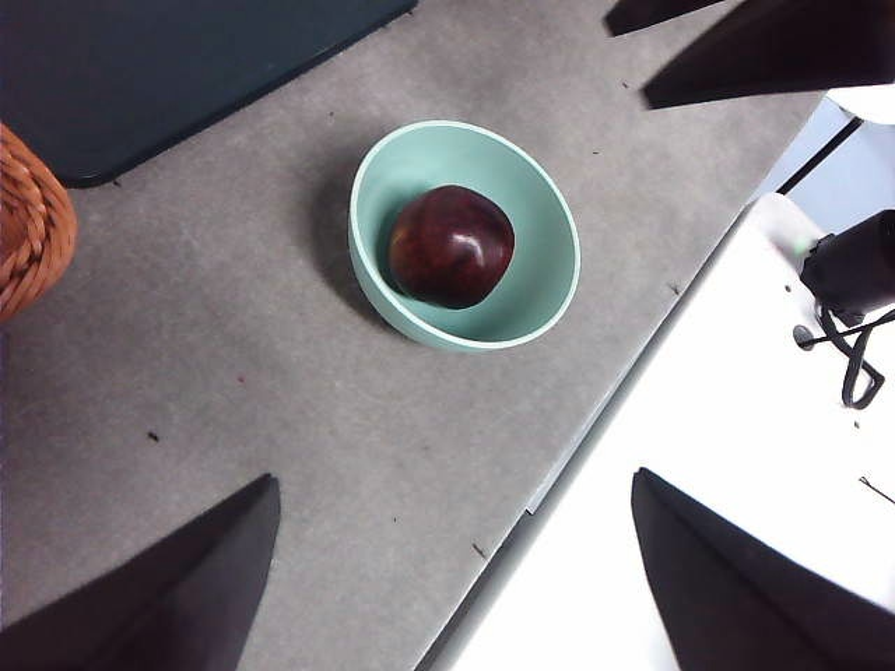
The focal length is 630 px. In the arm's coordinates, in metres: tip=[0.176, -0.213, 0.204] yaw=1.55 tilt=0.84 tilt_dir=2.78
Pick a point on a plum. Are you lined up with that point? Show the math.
Plum: at (450, 246)
Where the gripper would land if it went straight down: (318, 564)
Error right in the picture ≈ 0.040 m
Error up in the picture ≈ 0.136 m
Picture right, in the arm's axes = (cos(yaw), sin(yaw)) = (cos(1.55), sin(1.55)) = (0.021, 1.000)
Picture up, in the arm's axes = (-sin(yaw), cos(yaw)) = (-1.000, 0.021)
Move = error right · picture right + error up · picture up = 0.040 · (0.021, 1.000) + 0.136 · (-1.000, 0.021) = (-0.135, 0.043) m
Goal = tip + move = (0.176, -0.213) + (-0.135, 0.043) = (0.041, -0.170) m
Length of the move = √((-0.135)² + 0.043²) = 0.142 m
Lined up (within 0.02 m)? 0.142 ≥ 0.02, so no
